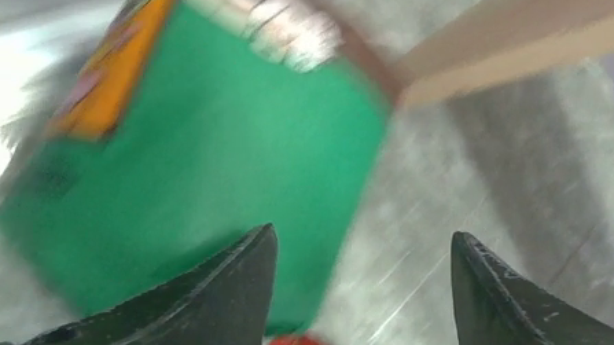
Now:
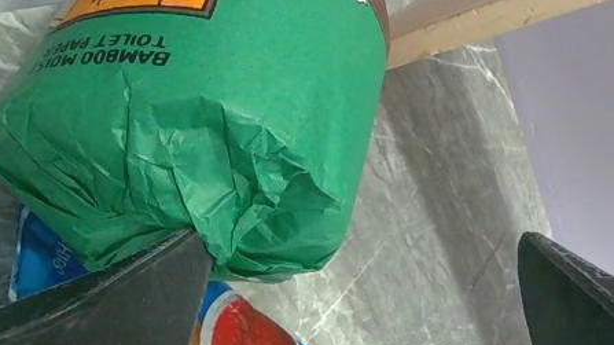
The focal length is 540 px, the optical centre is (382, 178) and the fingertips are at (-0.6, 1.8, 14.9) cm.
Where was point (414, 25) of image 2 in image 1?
[445, 62]
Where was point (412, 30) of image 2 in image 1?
[440, 71]
